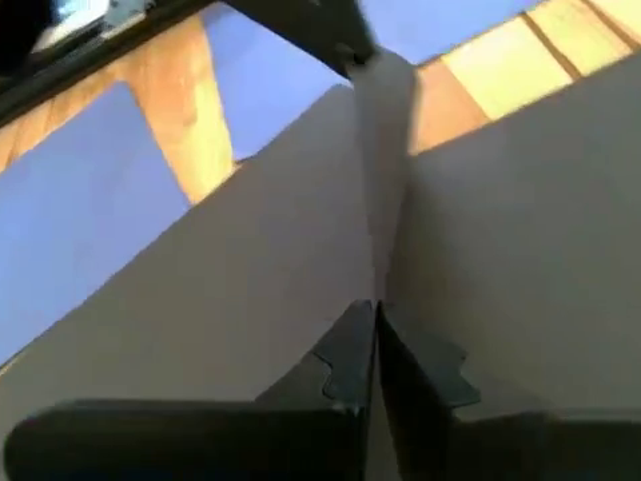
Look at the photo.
Guess how far the surface at (55, 123) is from the lens.

Roughly 17.5 in.

Work out how far the surface at (152, 340) is from the surface at (446, 175).

Approximately 7.3 in.

From the surface at (55, 123), how far is the surface at (444, 454)?

~19.7 in

Can you estimate how far the surface at (365, 368) is from the surface at (638, 175)?

Roughly 7.1 in.

If I'm looking through this camera, how far away is the surface at (446, 175)?

Around 8.7 in.

